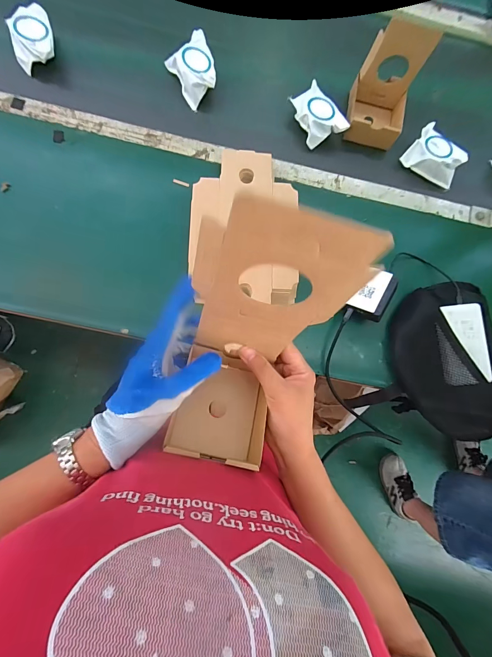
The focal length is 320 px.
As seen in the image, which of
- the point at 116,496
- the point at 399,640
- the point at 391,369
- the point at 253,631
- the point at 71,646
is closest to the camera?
the point at 71,646

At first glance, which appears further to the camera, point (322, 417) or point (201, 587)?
point (322, 417)

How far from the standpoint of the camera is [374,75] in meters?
0.600

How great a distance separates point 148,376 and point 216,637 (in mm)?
194

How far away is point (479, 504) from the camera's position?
2.795 ft

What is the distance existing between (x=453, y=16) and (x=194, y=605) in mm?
1151

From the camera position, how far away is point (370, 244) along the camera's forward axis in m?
0.178

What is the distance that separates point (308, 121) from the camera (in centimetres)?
61.0

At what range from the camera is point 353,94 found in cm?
61.9

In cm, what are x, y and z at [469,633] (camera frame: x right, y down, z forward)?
(80.5, 109.9, 114.5)

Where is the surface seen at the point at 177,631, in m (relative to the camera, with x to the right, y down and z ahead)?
(-0.035, 0.153, 0.161)

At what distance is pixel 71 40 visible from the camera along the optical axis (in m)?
0.628

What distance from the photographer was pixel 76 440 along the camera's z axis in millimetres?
304

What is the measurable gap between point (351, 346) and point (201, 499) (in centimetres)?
40.0

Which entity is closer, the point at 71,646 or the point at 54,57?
the point at 71,646

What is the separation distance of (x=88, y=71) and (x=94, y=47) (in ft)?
0.189

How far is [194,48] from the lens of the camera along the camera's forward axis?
597 millimetres

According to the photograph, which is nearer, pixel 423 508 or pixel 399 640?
pixel 399 640

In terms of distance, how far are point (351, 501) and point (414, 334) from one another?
100.8cm

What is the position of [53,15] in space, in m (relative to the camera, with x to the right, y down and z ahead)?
(-0.384, -0.622, 0.632)

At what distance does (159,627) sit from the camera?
160 mm

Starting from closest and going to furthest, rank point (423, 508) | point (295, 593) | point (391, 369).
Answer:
point (295, 593) < point (391, 369) < point (423, 508)

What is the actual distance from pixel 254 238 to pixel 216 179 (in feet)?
1.449
